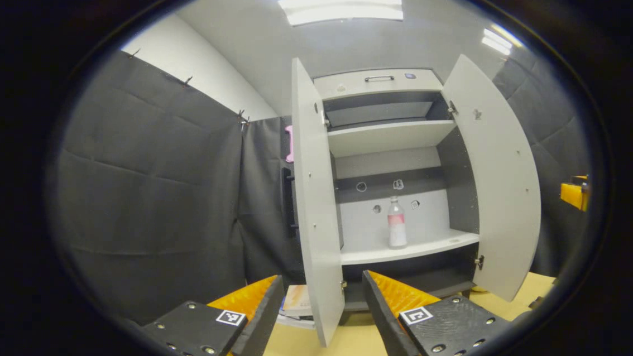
Input: how far away is the point at 227,262 from the camera in this shot
Output: I'd say 84.2 cm.
Input: Next: the point at 215,153 or the point at 169,195, which is closer to the camera?
Output: The point at 169,195.
Input: If you stretched a string from the point at 227,262 straight to the point at 399,310, how long would it be?
Output: They're about 106.8 cm apart.
Input: The point at 415,295 — depth?
Output: About 8.5 cm.
Input: which is nearer, the point at 399,310 or the point at 265,247
Output: The point at 399,310 is the nearer one.
Input: From this vantage point, how far off is the point at 313,125?
Output: Depth: 43.9 cm.
